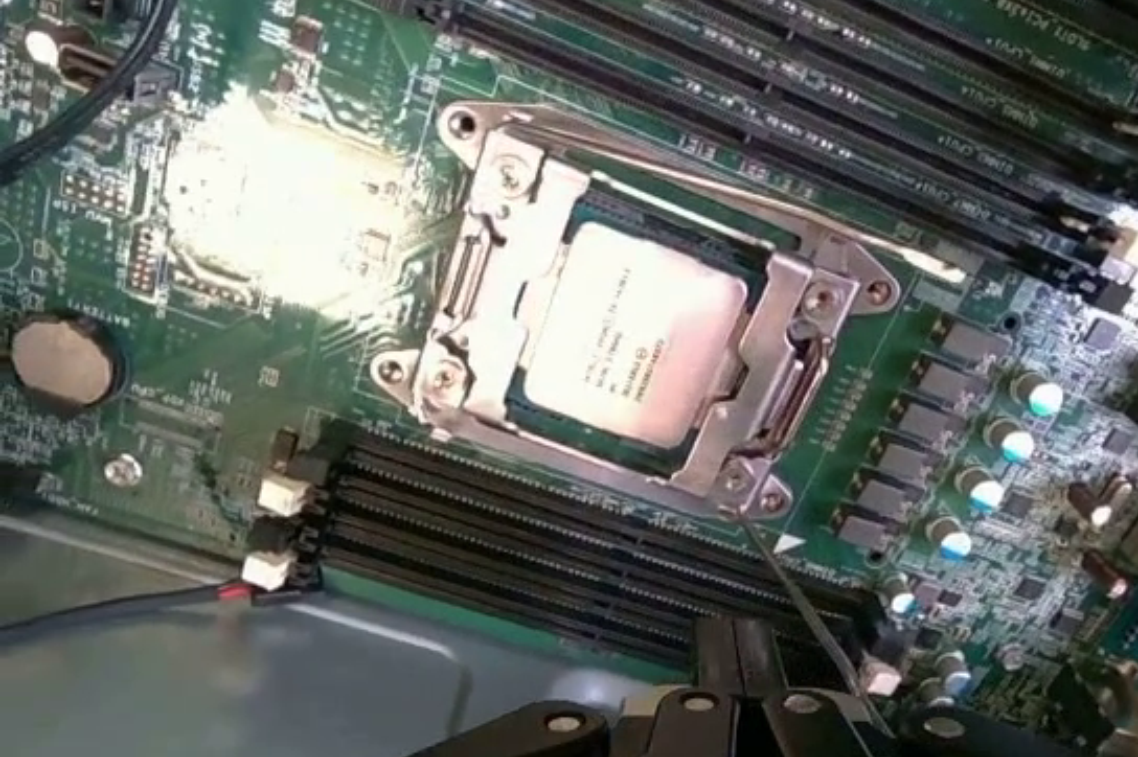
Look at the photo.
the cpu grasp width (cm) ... 3.9
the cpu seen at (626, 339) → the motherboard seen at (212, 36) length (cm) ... 9.9
